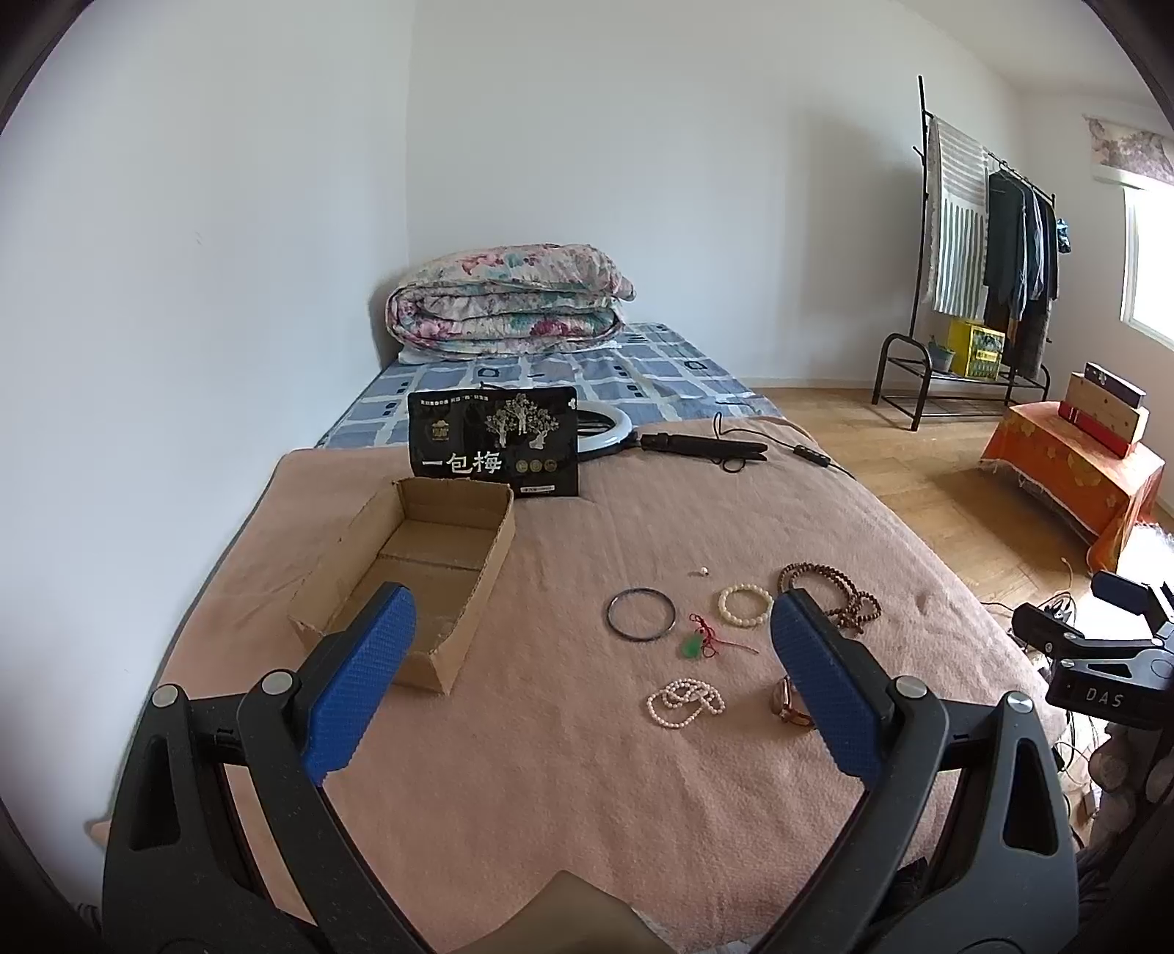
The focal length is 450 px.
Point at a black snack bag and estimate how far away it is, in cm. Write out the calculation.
Position in the image: (503, 435)
Edges: (409, 443), (577, 440)
Size in the image = sqrt((577 - 409)^2 + (443 - 440)^2) = 168 px
Real size: about 23.6 cm
Depth = focal length * real size / size in the image = 450 * 23.6 / 168 = 63.2 cm
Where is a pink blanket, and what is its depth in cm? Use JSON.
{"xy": [544, 766], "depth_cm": 29.1}
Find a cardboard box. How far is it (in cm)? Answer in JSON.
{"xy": [438, 538], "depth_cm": 53.4}
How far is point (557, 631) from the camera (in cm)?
41.7
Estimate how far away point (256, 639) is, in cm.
36.4
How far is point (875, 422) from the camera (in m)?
1.730
